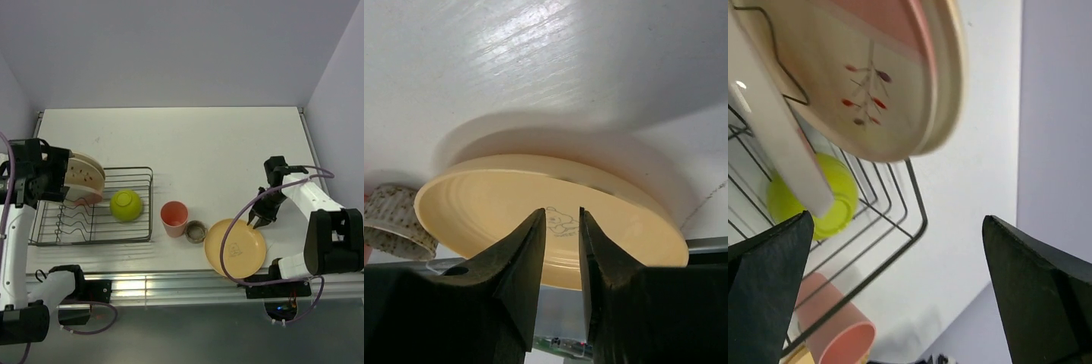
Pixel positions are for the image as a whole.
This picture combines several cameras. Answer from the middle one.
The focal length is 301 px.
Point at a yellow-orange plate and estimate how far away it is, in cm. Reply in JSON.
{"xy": [474, 204], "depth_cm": 24.5}
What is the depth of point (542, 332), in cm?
77.9
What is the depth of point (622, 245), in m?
0.253
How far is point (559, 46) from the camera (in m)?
0.120
